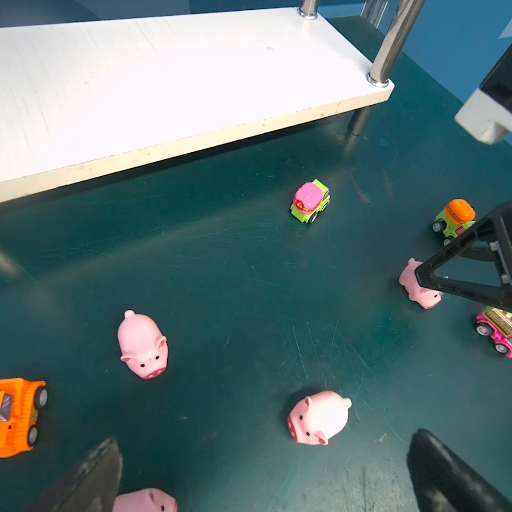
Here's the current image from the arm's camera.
1. Quick one: the pig relative to the gripper fingertips, in mm, axes x right, y forward, z up?
(44, 119, -41)
2. Using the camera's axis convention (x right, y forward, z up), give the vector in mm that goes from the gripper's fingertips to the orange bulldozer.
(-158, 84, -26)
